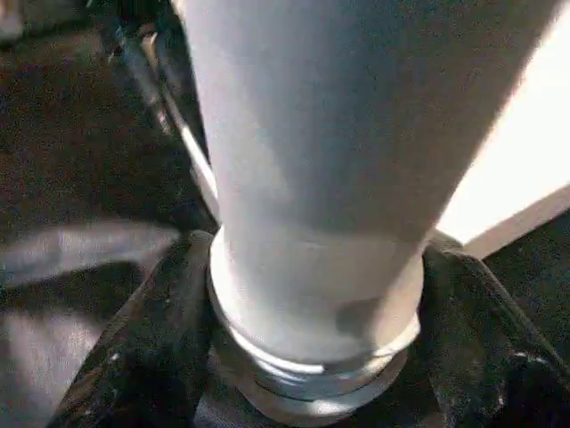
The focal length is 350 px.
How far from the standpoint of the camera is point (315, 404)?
93 mm

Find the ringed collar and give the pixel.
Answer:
(312, 385)

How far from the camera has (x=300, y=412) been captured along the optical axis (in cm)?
9.3
